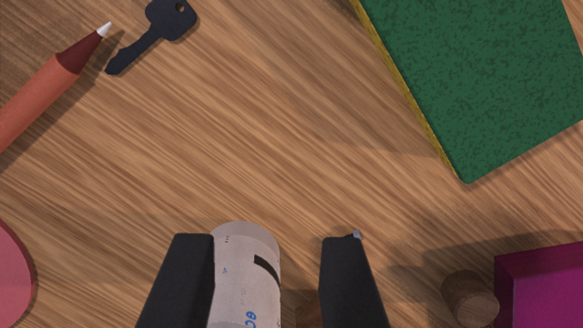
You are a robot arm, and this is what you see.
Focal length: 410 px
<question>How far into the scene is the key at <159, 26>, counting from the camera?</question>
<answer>Roughly 7.3 inches</answer>
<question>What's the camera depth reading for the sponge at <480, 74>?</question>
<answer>Roughly 6.6 inches</answer>
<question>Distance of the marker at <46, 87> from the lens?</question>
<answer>Roughly 7.2 inches</answer>
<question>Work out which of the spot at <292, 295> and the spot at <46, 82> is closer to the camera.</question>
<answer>The spot at <46, 82></answer>
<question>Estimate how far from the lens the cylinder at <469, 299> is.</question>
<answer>Roughly 8.8 inches</answer>
